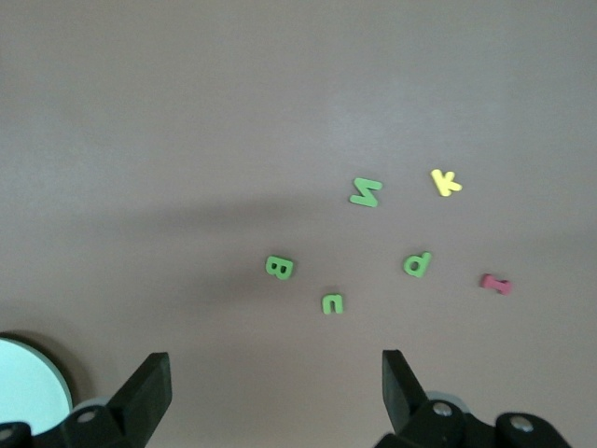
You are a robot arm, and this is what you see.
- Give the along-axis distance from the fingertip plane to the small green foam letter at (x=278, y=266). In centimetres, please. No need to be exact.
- Roughly 27 centimetres.
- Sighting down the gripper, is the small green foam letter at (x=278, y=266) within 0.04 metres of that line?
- yes
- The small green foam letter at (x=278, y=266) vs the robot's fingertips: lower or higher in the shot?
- Higher.
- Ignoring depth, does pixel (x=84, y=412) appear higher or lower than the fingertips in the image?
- Lower.
